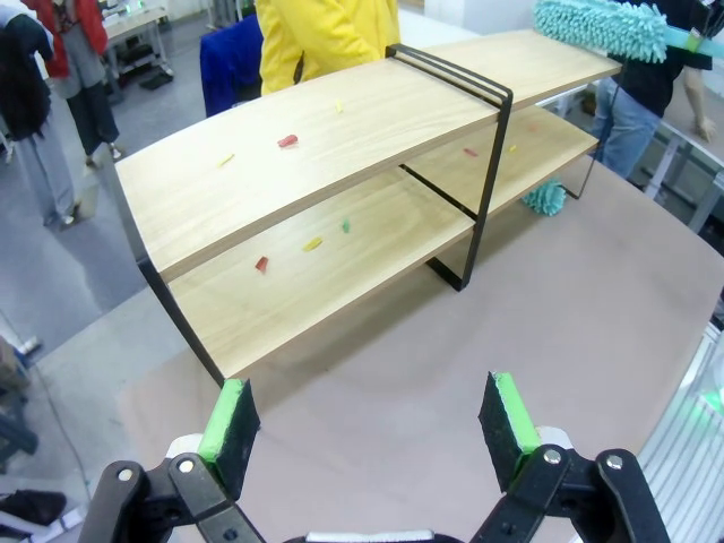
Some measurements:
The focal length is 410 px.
- Work out how far the point at (58, 393) is from the camera's viewpoint.
(A) 1.45 m
(B) 2.84 m
- (A) 1.45 m
- Straight-line distance, the point at (301, 328) to the point at (155, 153)?
(A) 0.42 m
(B) 0.26 m
- (B) 0.26 m
- Distance of the point at (301, 328) from the lens?
(A) 1.02 m
(B) 0.21 m
(C) 0.47 m
(D) 2.23 m
- (C) 0.47 m
- Farther one, the point at (540, 312) or the point at (325, 118)?
(A) the point at (325, 118)
(B) the point at (540, 312)
- (B) the point at (540, 312)
- What's the depth of the point at (466, 55) in this frame?
(A) 0.36 m
(B) 0.54 m
- (B) 0.54 m
- How far is the point at (155, 153) from where the picture was taken?
(A) 0.73 m
(B) 0.38 m
- (B) 0.38 m
